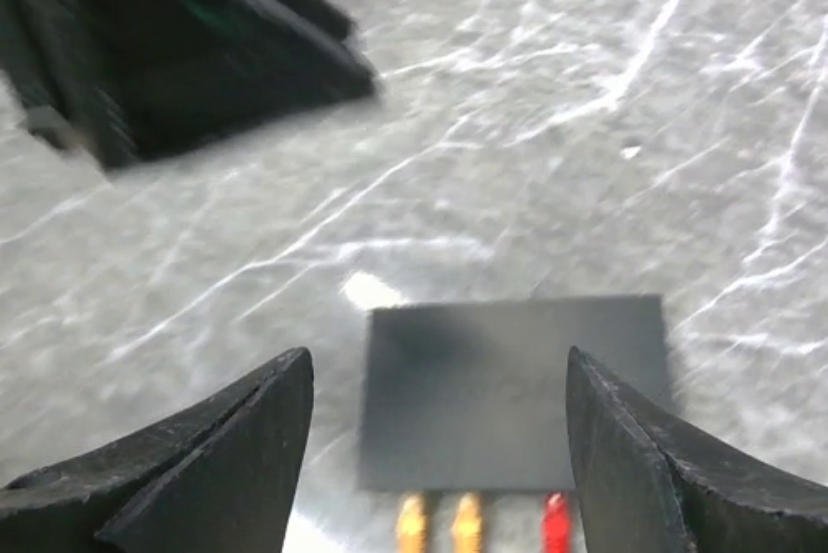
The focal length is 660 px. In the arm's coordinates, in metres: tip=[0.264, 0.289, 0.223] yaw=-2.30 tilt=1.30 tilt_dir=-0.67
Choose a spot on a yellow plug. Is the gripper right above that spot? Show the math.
Yellow plug: pixel (410, 530)
Where the gripper would land: (528, 479)
Offset right in the picture ≈ -0.060 m
Offset up in the picture ≈ -0.024 m
Picture right, in the arm's axes = (cos(yaw), sin(yaw)) = (cos(-2.30), sin(-2.30)) = (-0.666, -0.746)
Picture up, in the arm's axes = (-sin(yaw), cos(yaw)) = (0.746, -0.666)
Move = offset right × picture right + offset up × picture up = -0.060 × (-0.666, -0.746) + (-0.024) × (0.746, -0.666) = (0.022, 0.061) m
Goal = tip + move = (0.264, 0.289) + (0.022, 0.061) = (0.286, 0.350) m
Distance to move = √(0.022² + 0.061²) = 0.065 m
Lined up (within 0.02 m)? 0.065 ≥ 0.02, so no
